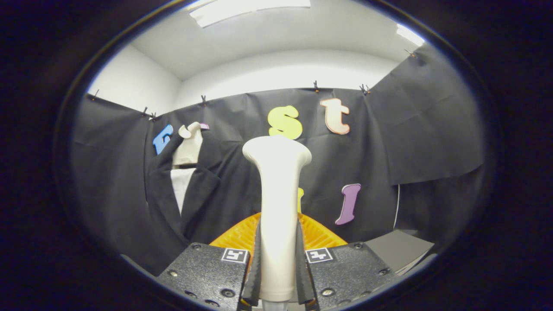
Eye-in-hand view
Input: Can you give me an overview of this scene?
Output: This is a wide, round fisheye view of a space with white upper walls and black fabric hung up with clips. Several colourful letter shapes are on the fabric, and a long, pale object stands upright in front of the camera. Black hardware with square printed markers is at the bottom, with something orange and ribbed behind it.
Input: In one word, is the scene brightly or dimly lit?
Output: Brightly
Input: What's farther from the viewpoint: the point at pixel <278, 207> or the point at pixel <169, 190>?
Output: point at pixel <169, 190>
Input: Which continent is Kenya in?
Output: Kenya is in Africa.
